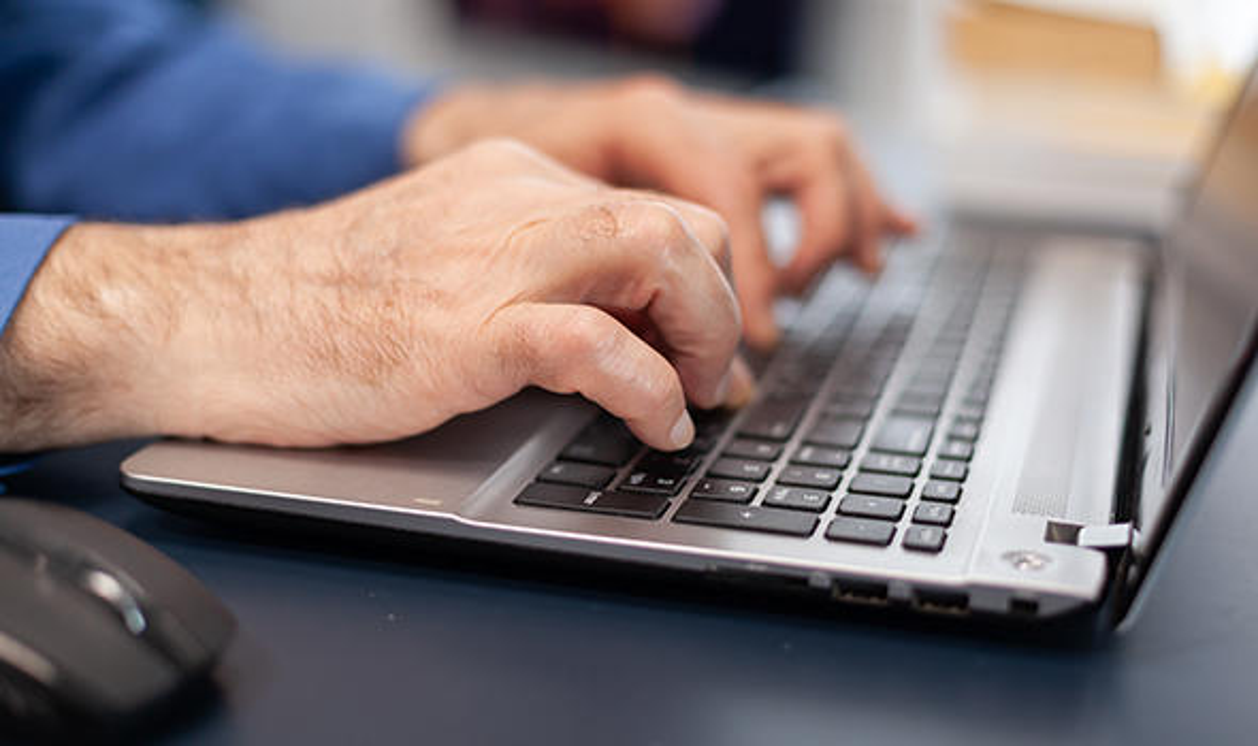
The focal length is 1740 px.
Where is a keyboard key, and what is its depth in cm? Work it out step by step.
Position in the image: (593, 499)
Edge pixels: (521, 493), (666, 506)
Size in the image = √((666 - 521)² + (506 - 493)²) = 146 px
Actual size ≈ 3.5 cm
Depth = focal length × actual size / size in the image = 1740 × 3.5 / 146 = 41.7 cm
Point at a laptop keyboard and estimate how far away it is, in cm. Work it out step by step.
Position in the image: (828, 416)
Edge pixels: (517, 501), (1007, 327)
Size in the image = √((1007 - 517)² + (501 - 327)²) = 520 px
Actual size ≈ 13.8 cm
Depth = focal length × actual size / size in the image = 1740 × 13.8 / 520 = 46.2 cm
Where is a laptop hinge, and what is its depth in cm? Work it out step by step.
Position in the image: (1092, 536)
Edge pixels: (1045, 531), (1137, 538)
Size in the image = √((1137 - 1045)² + (538 - 531)²) = 92 px
Actual size ≈ 2.1 cm
Depth = focal length × actual size / size in the image = 1740 × 2.1 / 92 = 39.7 cm
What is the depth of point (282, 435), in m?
0.44
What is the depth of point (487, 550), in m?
0.41
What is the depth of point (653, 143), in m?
0.59
